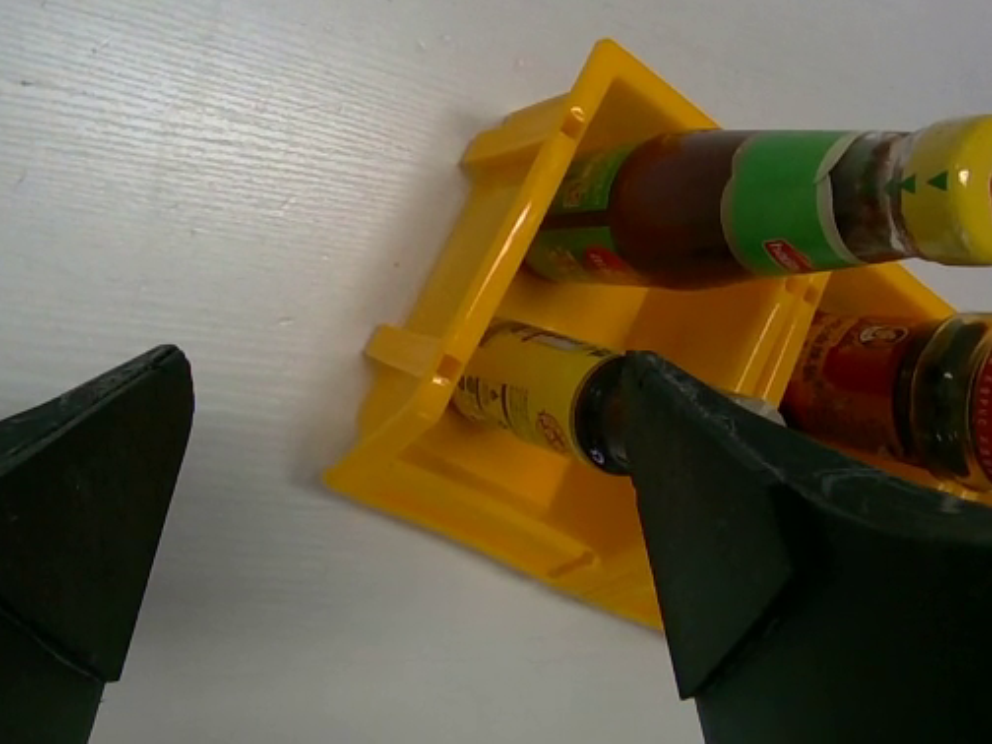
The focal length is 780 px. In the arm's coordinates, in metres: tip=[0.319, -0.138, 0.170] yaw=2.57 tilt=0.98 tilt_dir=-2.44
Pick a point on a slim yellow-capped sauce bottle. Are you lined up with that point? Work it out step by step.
Slim yellow-capped sauce bottle: pixel (780, 199)
Going straight down, the gripper lands at: (250, 334)
Gap right in the image ≈ 0.105 m
Gap up in the image ≈ 0.039 m
Image right, in the arm's axes = (cos(yaw), sin(yaw)) = (cos(2.57), sin(2.57)) = (-0.841, 0.541)
Image up, in the arm's axes = (-sin(yaw), cos(yaw)) = (-0.541, -0.841)
Move = gap right · image right + gap up · image up = 0.105 · (-0.841, 0.541) + 0.039 · (-0.541, -0.841) = (-0.109, 0.024) m
New position = tip + move = (0.319, -0.138) + (-0.109, 0.024) = (0.210, -0.114) m
Length of the move = √((-0.109)² + 0.024²) = 0.112 m
Lined up (within 0.02 m)? 0.112 ≥ 0.02, so no
